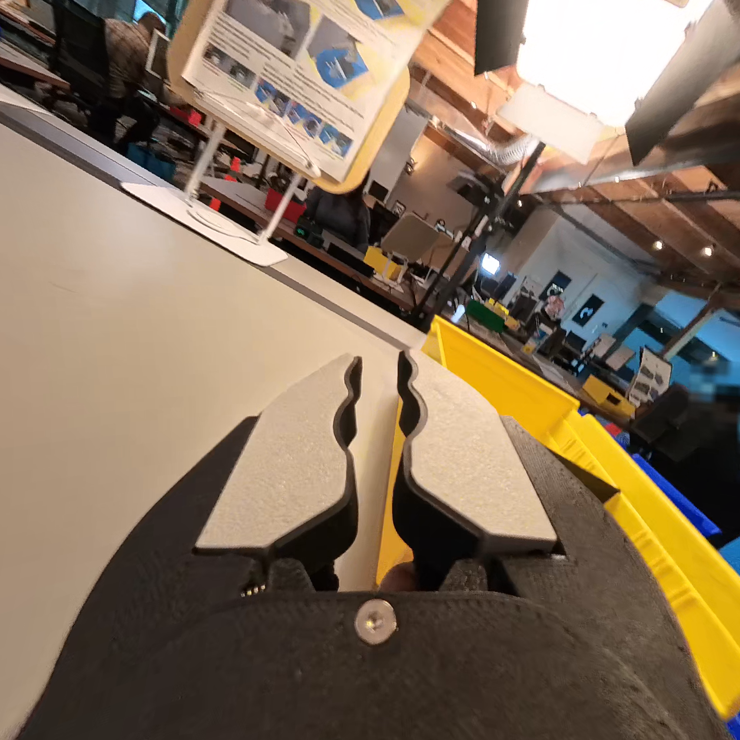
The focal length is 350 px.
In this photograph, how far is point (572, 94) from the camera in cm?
58.6

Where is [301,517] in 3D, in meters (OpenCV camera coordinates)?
(-0.013, 0.029, 0.068)

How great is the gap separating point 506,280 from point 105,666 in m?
4.14

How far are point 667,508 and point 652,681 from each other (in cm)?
29.6

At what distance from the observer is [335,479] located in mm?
76

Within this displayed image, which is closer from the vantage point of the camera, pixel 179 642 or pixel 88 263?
pixel 179 642

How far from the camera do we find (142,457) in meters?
0.20

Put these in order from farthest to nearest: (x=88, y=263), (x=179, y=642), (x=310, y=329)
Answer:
(x=310, y=329), (x=88, y=263), (x=179, y=642)

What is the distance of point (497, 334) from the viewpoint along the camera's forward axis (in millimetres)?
2306

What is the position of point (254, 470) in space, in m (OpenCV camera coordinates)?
(-0.026, 0.023, 0.079)

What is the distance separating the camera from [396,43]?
0.57m

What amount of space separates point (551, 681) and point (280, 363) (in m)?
0.33

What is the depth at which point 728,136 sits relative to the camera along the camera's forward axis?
272.0cm

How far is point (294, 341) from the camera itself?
40.8cm

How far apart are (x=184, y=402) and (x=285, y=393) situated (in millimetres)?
174

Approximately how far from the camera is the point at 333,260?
68.68 inches

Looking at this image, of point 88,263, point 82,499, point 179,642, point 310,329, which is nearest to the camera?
point 179,642

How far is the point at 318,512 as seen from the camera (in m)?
0.07

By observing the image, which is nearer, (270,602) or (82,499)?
(270,602)

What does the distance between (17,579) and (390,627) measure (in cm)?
16.0

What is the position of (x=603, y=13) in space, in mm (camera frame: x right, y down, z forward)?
(299, -454, 452)

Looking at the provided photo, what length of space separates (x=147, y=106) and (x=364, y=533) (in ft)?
15.03

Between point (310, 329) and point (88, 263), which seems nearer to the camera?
point (88, 263)
